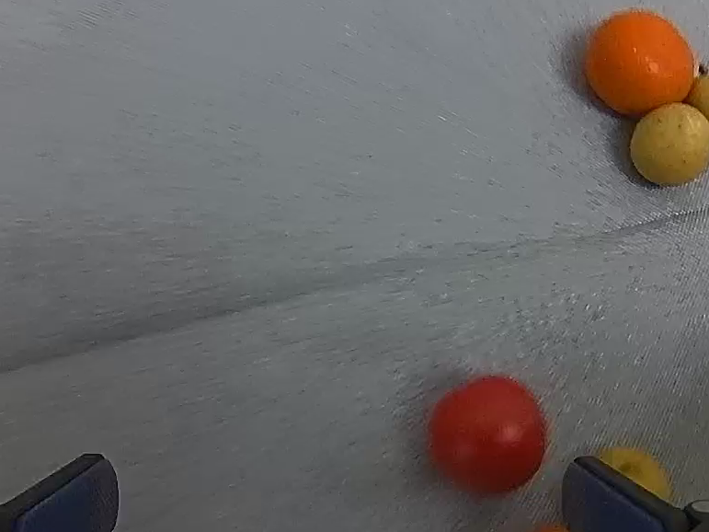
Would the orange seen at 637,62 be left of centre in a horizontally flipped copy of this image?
Yes.
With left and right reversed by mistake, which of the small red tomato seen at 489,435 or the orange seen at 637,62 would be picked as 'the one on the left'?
The orange.
